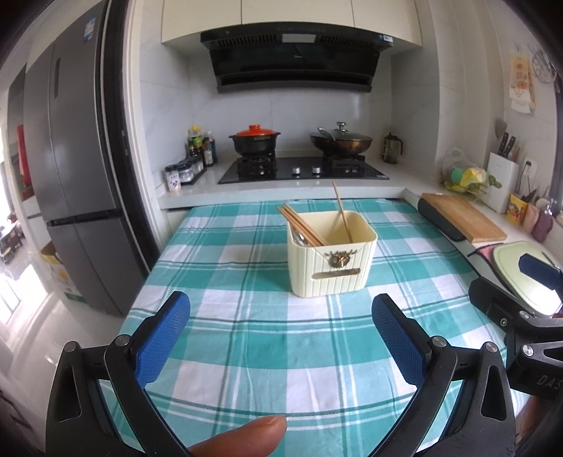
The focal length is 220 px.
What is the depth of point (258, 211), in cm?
75.9
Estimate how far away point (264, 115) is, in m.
1.162
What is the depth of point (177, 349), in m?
0.314
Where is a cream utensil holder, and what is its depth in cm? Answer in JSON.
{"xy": [337, 267], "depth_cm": 38.0}
